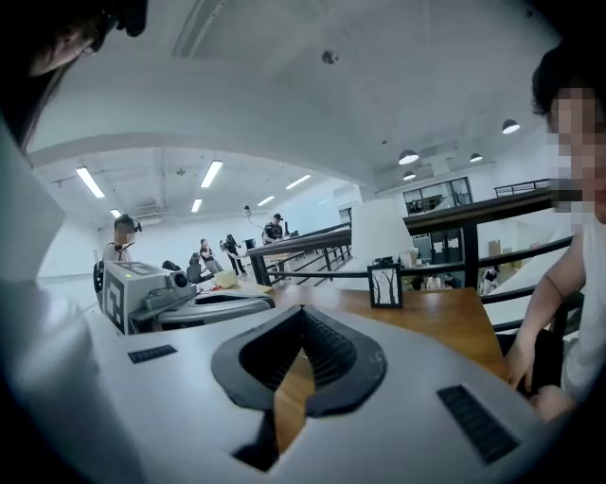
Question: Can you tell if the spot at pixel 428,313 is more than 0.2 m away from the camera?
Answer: Yep

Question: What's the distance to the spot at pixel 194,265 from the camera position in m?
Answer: 2.62

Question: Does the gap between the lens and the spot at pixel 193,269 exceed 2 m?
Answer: Yep

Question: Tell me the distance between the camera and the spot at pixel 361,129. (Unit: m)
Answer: 2.79

